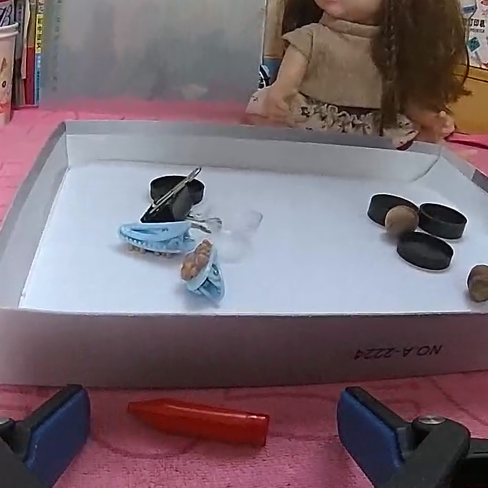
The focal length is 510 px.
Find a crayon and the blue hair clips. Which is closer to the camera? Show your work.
Crayon: at (197, 422), depth: about 15.9 cm
Blue hair clips: at (155, 238), depth: about 25.1 cm
Comparison: 15.9 < 25.1
Answer: crayon
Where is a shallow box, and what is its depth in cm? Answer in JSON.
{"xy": [56, 333], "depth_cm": 15.9}
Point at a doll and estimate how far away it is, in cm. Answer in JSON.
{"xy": [363, 26], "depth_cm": 40.6}
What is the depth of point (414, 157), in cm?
38.6
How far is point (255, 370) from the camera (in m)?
0.177
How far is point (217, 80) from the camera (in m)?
0.503
